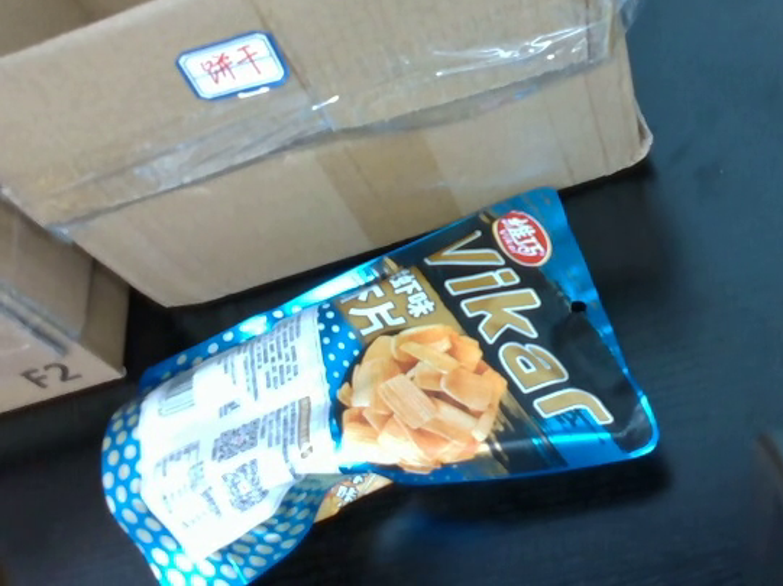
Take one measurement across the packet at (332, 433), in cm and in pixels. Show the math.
Real size: about 22.8 cm
Edges: (122, 526), (604, 314)
Size in pixels = sqrt((604 - 122)^2 + (526 - 314)^2) = 527 px
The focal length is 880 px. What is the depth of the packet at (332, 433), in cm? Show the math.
Depth = focal length * real size / size in pixels = 880 * 22.8 / 527 = 38.1 cm
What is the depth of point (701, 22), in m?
0.504
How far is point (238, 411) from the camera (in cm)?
39.2
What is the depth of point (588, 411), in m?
0.360
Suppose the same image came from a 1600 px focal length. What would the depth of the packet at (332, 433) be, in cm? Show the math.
Depth = focal length * real size / size in pixels = 1600 * 22.8 / 527 = 69.2 cm
